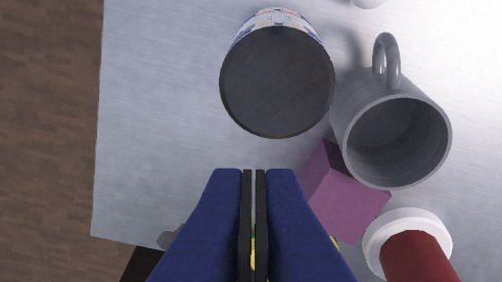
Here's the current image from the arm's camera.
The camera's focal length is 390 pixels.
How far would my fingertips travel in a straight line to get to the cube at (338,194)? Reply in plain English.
I'd put it at 0.241 m.
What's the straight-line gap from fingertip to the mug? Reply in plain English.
Around 0.292 m, I'd say.
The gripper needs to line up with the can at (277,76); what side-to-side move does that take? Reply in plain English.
Approximately 0.014 m to the right.
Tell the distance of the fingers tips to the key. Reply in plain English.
The gap is 0.355 m.
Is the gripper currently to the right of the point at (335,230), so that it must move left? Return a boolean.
False
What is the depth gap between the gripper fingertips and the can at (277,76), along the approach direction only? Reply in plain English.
Around 0.147 m to go.
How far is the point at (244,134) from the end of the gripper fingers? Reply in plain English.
It measures 0.276 m.
